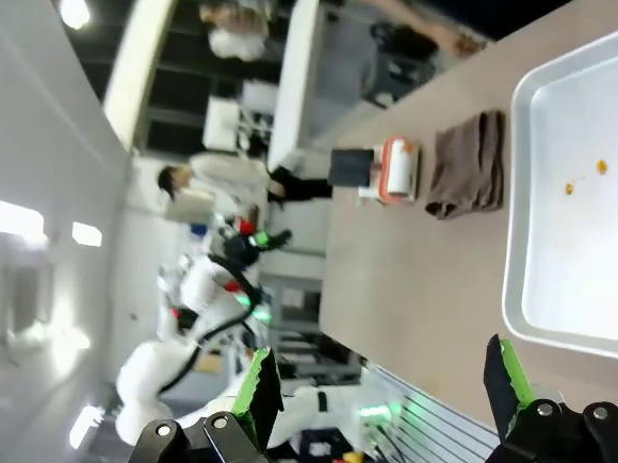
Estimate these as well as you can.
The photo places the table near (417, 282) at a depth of 69 centimetres.
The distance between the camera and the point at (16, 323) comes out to 227 centimetres.
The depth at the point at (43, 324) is 279 centimetres.
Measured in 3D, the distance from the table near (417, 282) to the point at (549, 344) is 34 centimetres.
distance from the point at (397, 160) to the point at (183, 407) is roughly 559 centimetres
